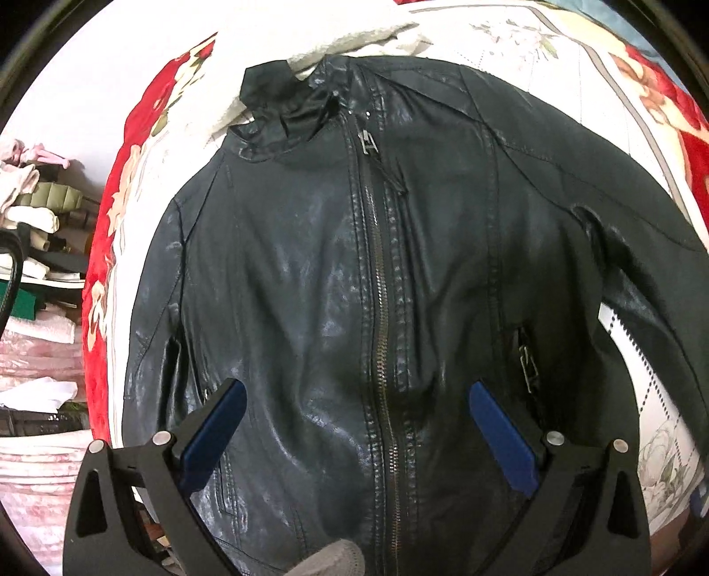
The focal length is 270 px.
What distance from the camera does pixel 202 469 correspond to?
65 mm

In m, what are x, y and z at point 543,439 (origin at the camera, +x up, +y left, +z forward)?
(-0.044, -0.059, 0.063)

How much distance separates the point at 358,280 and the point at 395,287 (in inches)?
1.04

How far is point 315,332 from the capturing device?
0.200 m

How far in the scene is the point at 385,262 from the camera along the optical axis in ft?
0.608

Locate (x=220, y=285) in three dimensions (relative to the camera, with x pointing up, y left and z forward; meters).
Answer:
(0.016, 0.139, 0.252)

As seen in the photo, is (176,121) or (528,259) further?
(176,121)

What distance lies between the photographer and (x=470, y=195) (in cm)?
16.9

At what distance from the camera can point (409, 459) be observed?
0.161 metres

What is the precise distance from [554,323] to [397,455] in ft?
0.449

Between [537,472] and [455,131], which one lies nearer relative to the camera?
[537,472]

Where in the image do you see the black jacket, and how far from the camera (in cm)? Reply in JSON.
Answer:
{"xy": [355, 275], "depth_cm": 19.1}

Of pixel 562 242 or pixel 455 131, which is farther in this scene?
pixel 455 131

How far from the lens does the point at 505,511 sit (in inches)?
4.98

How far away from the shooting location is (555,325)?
143 mm

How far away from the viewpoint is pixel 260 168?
0.819 feet

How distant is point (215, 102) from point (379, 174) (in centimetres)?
26.3

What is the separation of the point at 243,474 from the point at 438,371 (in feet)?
0.691
